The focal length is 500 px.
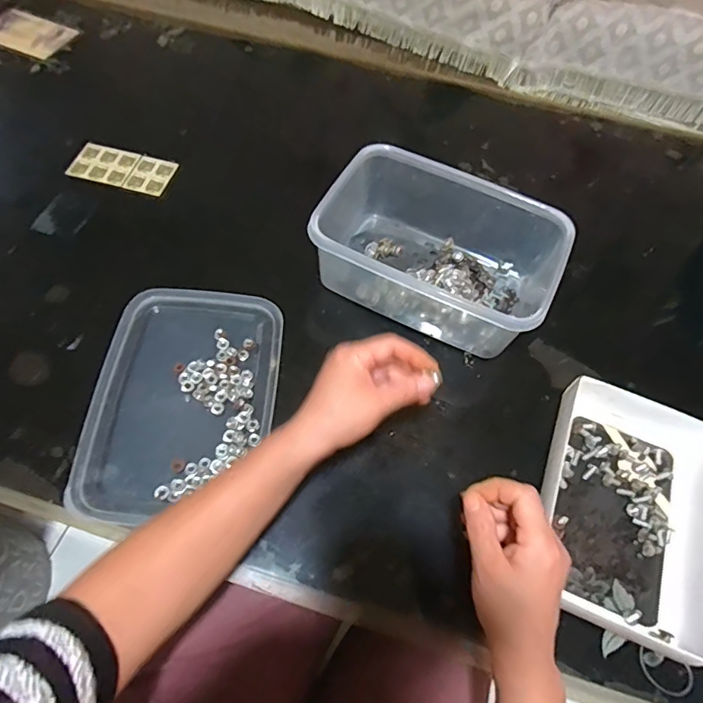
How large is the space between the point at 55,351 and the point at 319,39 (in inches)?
43.16

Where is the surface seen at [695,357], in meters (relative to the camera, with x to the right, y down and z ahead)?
(0.462, 0.009, 0.688)

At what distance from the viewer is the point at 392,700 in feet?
1.451

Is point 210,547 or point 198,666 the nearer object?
point 210,547

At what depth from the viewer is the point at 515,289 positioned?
58.3 cm

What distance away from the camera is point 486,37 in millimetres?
1082

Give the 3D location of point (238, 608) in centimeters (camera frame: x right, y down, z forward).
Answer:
(-10.3, 23.4, 44.1)

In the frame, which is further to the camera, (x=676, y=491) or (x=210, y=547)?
(x=676, y=491)

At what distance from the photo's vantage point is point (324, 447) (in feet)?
1.226

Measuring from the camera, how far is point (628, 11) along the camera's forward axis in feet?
3.328

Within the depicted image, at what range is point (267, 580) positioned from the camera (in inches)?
16.01

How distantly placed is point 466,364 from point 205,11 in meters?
1.198

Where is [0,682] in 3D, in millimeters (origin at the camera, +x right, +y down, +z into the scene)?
(-175, 165, 236)

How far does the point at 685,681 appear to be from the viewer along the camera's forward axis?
0.401m

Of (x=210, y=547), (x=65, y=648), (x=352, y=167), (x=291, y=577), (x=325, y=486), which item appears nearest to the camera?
(x=65, y=648)

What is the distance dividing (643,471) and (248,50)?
30.20 inches

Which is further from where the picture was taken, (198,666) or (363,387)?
(198,666)

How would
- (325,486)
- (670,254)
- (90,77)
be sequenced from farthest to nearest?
(670,254) → (90,77) → (325,486)

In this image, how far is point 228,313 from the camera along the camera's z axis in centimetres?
52.0

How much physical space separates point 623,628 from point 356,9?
1229mm

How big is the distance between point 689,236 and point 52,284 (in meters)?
0.845

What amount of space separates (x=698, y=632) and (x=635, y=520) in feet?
0.307

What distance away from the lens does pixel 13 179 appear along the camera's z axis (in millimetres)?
579
